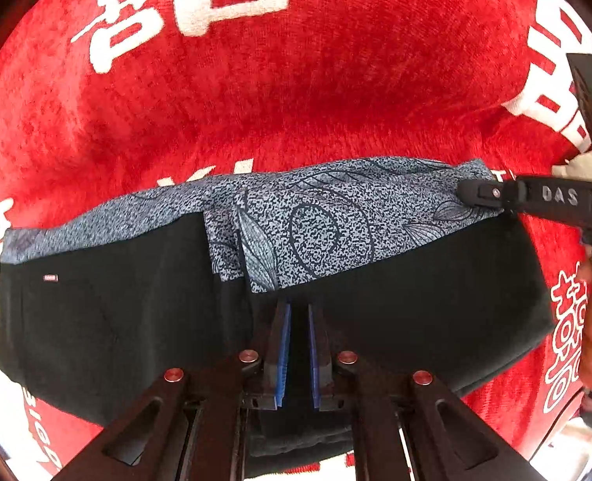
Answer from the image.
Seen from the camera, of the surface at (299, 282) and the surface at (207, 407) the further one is the surface at (299, 282).
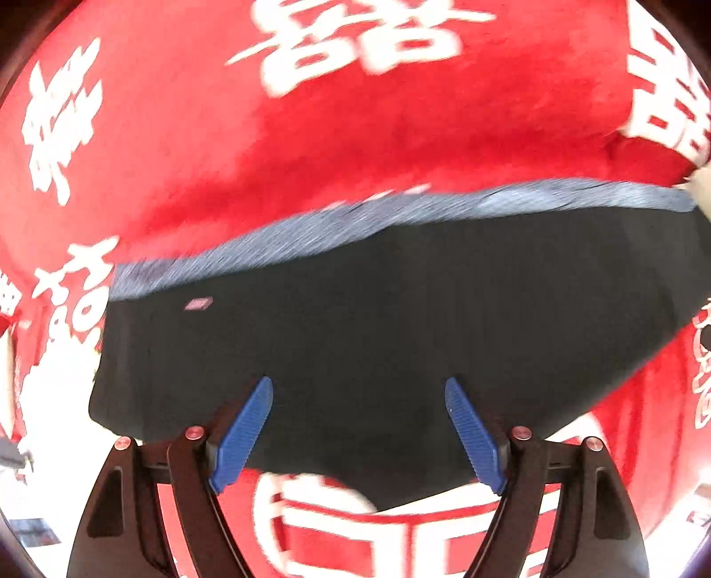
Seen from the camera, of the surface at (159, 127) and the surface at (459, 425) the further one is the surface at (159, 127).
